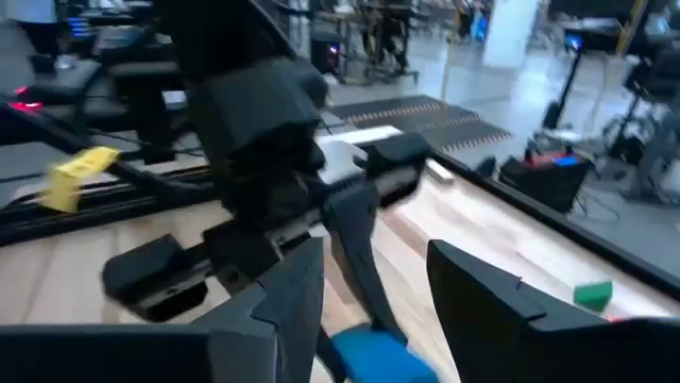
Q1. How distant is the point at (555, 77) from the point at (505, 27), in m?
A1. 0.99

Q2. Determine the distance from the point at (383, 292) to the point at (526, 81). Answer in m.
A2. 5.60

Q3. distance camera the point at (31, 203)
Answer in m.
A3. 0.49

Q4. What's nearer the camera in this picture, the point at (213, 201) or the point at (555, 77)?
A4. point at (213, 201)

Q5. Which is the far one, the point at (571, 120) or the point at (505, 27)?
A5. point at (505, 27)

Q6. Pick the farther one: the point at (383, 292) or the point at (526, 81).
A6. point at (526, 81)

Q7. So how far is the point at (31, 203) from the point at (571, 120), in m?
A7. 3.73

